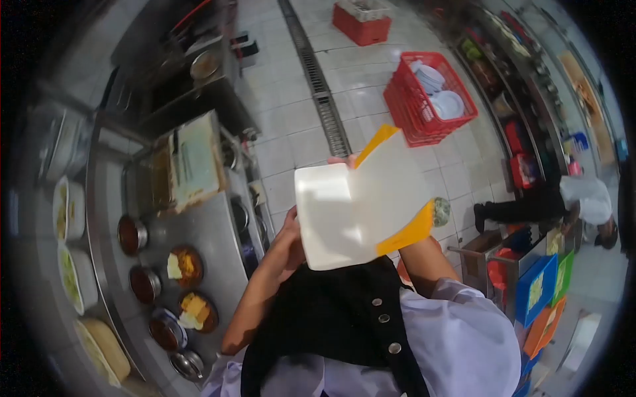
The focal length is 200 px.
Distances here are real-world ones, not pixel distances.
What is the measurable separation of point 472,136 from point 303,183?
200.8 cm

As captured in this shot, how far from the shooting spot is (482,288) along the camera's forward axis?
984 millimetres

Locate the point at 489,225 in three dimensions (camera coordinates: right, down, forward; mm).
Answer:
(1624, 188, 1482)

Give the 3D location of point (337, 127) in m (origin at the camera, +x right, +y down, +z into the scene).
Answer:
(0.127, -0.690, 1.678)

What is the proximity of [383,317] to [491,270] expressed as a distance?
127.1cm

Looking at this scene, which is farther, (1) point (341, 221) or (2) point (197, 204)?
(2) point (197, 204)

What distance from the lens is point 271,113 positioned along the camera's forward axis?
157.7 cm

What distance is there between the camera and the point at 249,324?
0.354m

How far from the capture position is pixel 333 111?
1.629 m

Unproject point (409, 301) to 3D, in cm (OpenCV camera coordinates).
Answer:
(11.9, 13.0, 23.8)

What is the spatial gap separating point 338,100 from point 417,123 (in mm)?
724

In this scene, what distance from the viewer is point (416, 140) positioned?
1.426 metres

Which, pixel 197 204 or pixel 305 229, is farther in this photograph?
pixel 197 204

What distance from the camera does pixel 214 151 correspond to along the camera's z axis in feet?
2.338

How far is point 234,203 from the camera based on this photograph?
3.359 ft

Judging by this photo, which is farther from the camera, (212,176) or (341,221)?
(212,176)

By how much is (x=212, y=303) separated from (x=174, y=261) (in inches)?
8.96

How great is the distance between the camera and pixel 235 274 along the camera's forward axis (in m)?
0.689

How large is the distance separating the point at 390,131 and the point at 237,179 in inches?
36.83

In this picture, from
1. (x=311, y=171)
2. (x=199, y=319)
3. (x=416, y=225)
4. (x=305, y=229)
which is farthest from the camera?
(x=199, y=319)

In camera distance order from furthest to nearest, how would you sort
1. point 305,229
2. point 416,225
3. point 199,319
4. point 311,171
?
point 199,319
point 311,171
point 305,229
point 416,225

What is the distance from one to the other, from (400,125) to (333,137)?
1.969 ft

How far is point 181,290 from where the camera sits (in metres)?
0.663
